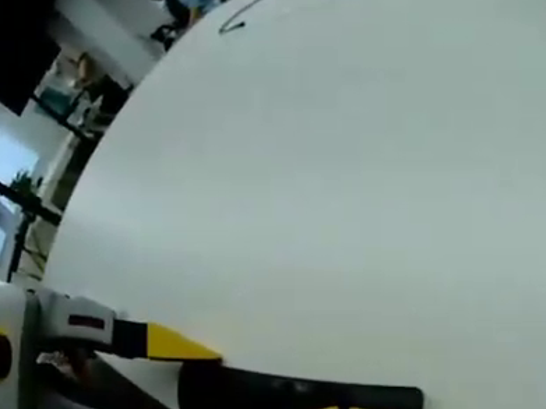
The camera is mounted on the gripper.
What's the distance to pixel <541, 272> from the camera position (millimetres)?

I'd say 95 millimetres.

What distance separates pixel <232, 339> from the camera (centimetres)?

The depth is 16.7 centimetres.

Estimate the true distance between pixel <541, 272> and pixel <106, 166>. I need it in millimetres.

673 millimetres or so.

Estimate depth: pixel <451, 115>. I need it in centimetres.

I'd estimate 17.5 centimetres.

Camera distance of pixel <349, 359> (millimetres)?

Estimated at 123 millimetres.

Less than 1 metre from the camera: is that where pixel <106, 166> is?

Yep.

